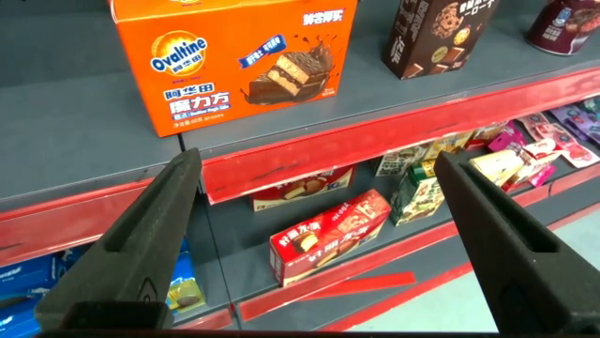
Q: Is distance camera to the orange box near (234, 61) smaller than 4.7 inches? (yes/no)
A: no
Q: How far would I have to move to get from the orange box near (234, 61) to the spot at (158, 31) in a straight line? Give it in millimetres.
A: I'd say 55 millimetres.
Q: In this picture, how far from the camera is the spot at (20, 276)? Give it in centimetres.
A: I'd estimate 43.4 centimetres.
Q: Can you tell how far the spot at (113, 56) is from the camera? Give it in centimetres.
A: Roughly 32.0 centimetres from the viewpoint.
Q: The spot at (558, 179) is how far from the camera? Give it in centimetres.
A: It's about 71.5 centimetres away.
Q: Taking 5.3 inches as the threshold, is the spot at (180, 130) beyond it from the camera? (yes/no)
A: yes
